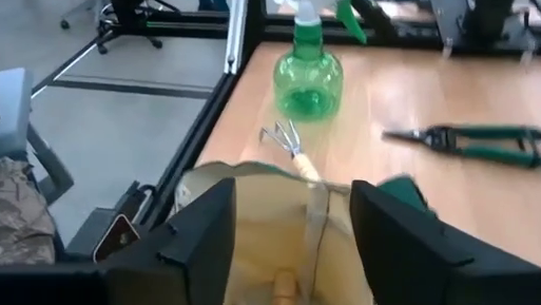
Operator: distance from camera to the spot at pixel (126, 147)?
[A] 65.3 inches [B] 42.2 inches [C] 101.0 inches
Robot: [A]
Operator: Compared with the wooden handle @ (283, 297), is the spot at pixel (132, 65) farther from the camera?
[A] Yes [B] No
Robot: [A]
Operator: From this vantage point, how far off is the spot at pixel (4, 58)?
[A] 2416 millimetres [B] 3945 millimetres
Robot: [A]
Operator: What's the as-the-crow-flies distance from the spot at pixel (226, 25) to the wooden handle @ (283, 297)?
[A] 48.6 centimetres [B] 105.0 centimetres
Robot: [A]
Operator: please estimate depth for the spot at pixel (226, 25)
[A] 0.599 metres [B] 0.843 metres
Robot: [A]
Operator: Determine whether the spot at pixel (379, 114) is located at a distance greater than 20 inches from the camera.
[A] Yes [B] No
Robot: [B]
